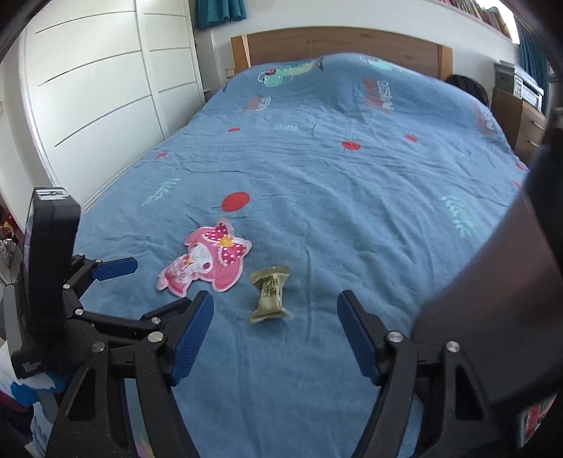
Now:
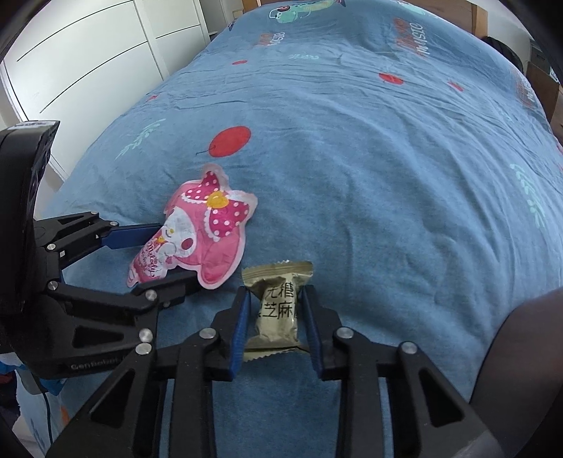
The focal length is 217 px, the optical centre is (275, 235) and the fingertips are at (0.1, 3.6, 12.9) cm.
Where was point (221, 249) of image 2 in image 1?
[228, 270]
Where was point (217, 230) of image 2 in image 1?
[226, 259]
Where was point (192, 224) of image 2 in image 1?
[210, 254]
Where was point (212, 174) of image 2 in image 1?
[222, 225]
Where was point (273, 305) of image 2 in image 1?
[267, 291]
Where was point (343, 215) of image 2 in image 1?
[304, 243]
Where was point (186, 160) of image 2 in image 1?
[205, 210]
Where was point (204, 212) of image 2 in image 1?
[218, 248]
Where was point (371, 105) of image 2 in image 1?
[329, 173]
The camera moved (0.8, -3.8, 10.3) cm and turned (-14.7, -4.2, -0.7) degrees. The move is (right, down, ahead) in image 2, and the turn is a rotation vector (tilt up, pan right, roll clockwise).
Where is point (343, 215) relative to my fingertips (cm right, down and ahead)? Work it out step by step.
Same point in image 1: (304, 243)
Lens distortion: small
Without the rotation = (304, 243) rotated by (14.7, 4.2, 0.7) degrees = (322, 187)
Shift in y = 187 - 215 = -28 px
Pixels from centre = 187 - 235 = -48 px
Depth = (focal length * move down - pixels from centre * move ahead) / shift = (217 * (-3.8) - (-48) * 10.3) / (-28) = (-824.6 - (-494.4)) / (-28) = -330.2 / (-28) = 11.8 cm
Right of the camera ~ 3.8 cm
Down from the camera ~ -1.2 cm
Offset = (right, down, depth) - fingertips = (3.8, -1.2, 11.8) - (0.1, 3.6, 12.9) = (3.7, -4.8, -1.1) cm
Between the fingers? no
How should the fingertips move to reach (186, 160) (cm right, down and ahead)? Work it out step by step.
Same point in image 1: (205, 210)
Lens distortion: too large to triangulate
Depth by eye ~ 18.8 cm
Right of the camera ~ -8.6 cm
Down from the camera ~ -7.3 cm
Offset = (right, down, depth) - fingertips = (-8.6, -7.3, 18.8) - (0.1, 3.6, 12.9) = (-8.7, -10.9, 5.9) cm
Between the fingers? no
